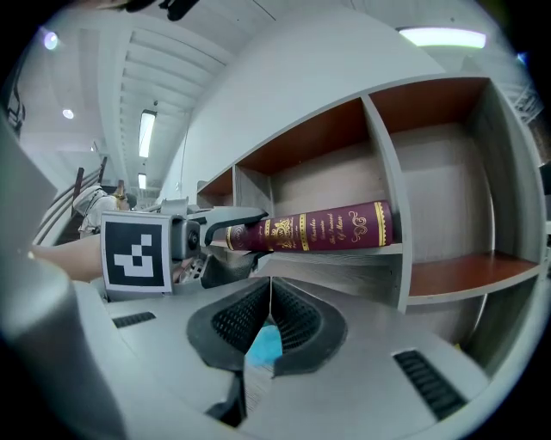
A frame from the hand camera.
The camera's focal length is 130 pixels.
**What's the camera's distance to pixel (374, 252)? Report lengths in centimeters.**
12.3 centimeters

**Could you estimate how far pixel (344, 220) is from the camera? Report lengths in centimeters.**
12.3 centimeters

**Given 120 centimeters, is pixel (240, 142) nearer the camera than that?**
yes

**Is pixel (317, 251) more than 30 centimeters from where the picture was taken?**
no

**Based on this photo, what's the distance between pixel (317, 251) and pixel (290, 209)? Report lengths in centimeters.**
22.4 centimeters

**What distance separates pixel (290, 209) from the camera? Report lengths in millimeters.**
365 millimeters

